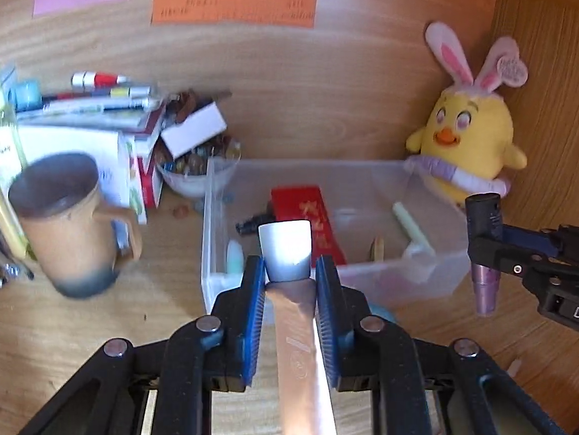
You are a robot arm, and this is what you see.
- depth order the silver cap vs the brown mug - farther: brown mug
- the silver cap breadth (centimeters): 2
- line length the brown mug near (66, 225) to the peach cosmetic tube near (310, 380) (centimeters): 20
